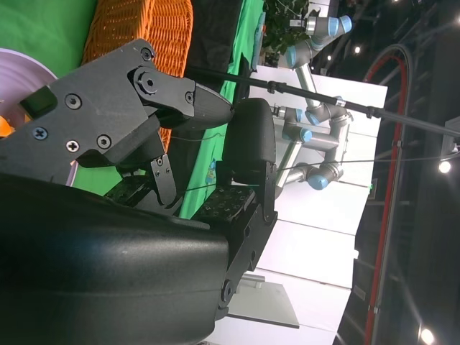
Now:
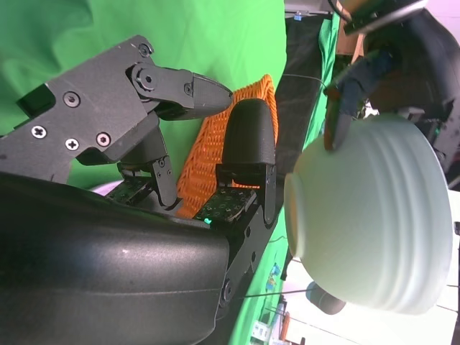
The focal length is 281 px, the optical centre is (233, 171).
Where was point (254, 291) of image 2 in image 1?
[193, 185]
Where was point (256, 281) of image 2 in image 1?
[196, 175]
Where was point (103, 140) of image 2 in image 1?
on the gripper
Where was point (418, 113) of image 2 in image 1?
out of view
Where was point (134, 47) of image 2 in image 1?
on the gripper
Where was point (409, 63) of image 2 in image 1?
out of view
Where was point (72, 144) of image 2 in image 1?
on the gripper
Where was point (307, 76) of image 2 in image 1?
out of view
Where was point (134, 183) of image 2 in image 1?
on the gripper
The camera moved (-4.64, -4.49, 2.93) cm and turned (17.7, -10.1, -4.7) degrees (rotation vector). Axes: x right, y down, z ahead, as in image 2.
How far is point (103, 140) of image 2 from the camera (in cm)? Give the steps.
Match in image 1: it moves with the camera, so can't triangulate
Estimated depth ≈ 7.2 cm
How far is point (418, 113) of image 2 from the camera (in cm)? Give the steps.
Match in image 1: out of view, so can't triangulate
Estimated depth ≈ 22.8 cm
